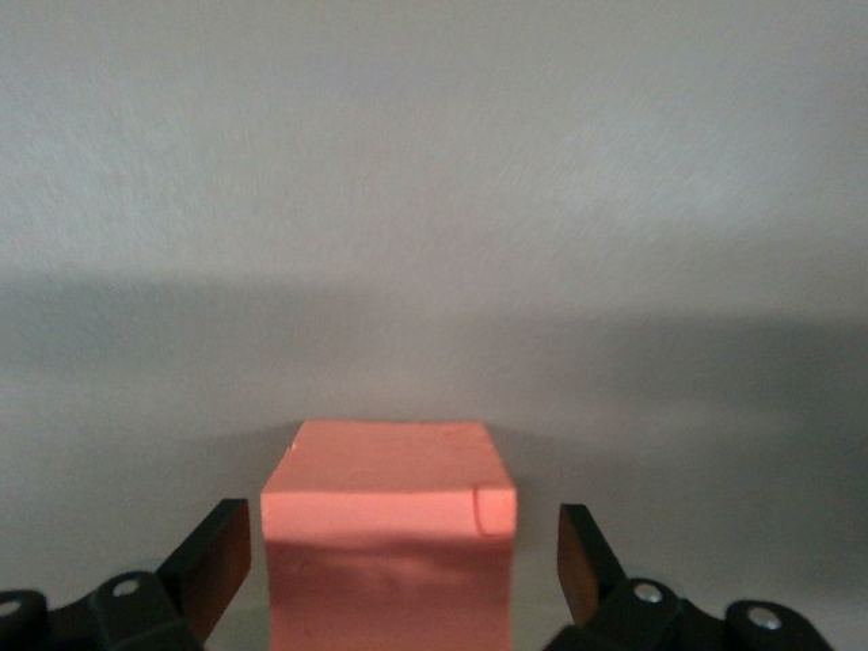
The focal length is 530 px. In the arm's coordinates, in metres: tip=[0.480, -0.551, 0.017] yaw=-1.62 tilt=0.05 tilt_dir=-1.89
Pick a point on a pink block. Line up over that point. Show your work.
Pink block: pixel (389, 516)
Where the gripper would land: (405, 530)
Offset right in the image ≈ -0.003 m
Offset up in the image ≈ 0.020 m
Image right, in the arm's axes = (cos(yaw), sin(yaw)) = (cos(-1.62), sin(-1.62)) = (-0.049, -0.999)
Image up, in the arm's axes = (-sin(yaw), cos(yaw)) = (0.999, -0.049)
Move = offset right × image right + offset up × image up = -0.003 × (-0.049, -0.999) + 0.020 × (0.999, -0.049) = (0.020, 0.002) m
Target = tip + move = (0.480, -0.551) + (0.020, 0.002) = (0.500, -0.549) m
Length of the move = √(0.020² + 0.002²) = 0.02010 m
Lined up already (within 0.02 m)? 0.02010 ≥ 0.02, so no
